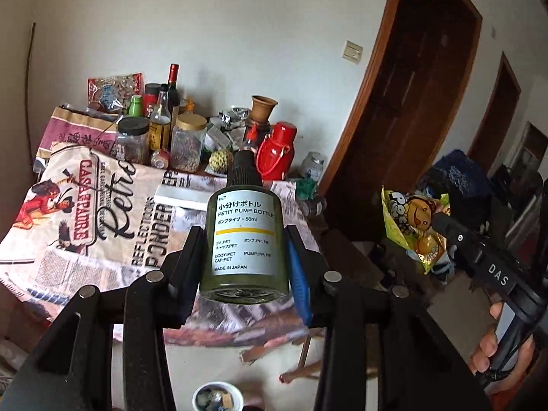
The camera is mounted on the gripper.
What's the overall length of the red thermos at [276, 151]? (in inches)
7.2 in
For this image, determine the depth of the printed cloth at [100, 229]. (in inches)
17.1 in
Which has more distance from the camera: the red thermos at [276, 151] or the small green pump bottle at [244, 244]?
the red thermos
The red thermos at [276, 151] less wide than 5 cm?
nope
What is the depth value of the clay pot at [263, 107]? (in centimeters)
69.7 cm
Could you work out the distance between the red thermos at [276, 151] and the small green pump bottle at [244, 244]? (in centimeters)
58.1 cm
